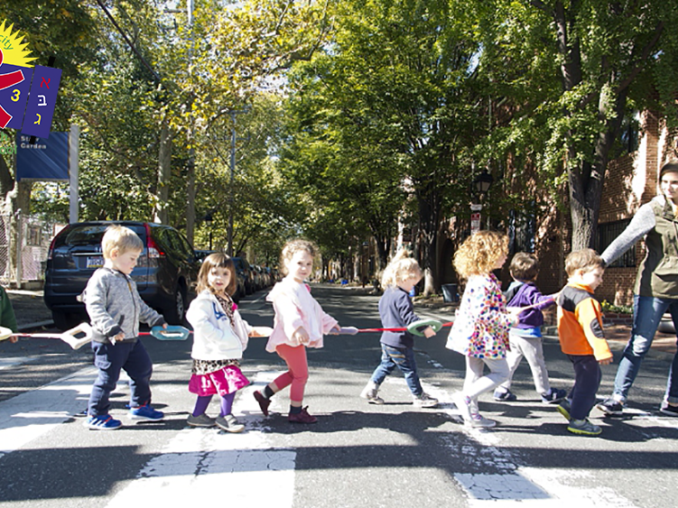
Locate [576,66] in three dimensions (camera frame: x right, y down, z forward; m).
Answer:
(5.18, -4.10, 13.42)

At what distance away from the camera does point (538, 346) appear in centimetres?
563

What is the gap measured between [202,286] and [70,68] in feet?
52.1

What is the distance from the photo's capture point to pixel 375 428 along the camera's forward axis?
15.0 feet

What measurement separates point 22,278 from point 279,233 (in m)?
33.6

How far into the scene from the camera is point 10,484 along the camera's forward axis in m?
3.29

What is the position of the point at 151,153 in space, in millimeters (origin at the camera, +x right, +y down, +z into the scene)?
(-7694, -4105, 24798)

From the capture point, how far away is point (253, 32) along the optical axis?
54.5 feet

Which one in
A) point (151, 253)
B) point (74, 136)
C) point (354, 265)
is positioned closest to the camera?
point (151, 253)

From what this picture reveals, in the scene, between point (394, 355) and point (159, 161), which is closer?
point (394, 355)

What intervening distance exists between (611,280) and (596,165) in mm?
6572

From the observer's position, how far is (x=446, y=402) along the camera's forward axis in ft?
18.1

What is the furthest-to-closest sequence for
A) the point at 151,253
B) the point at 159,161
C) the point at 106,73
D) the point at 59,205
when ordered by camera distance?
the point at 59,205 → the point at 106,73 → the point at 159,161 → the point at 151,253

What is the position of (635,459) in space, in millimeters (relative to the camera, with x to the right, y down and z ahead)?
(1920, 1336, 4001)

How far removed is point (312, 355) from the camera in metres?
8.20

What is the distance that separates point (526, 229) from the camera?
2487 centimetres

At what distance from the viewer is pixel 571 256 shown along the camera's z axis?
472 cm

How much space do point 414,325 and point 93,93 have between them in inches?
808

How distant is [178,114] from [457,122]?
29.5ft

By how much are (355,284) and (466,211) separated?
3739 centimetres

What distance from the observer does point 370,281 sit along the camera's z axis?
61308mm

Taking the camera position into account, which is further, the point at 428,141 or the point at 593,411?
the point at 428,141
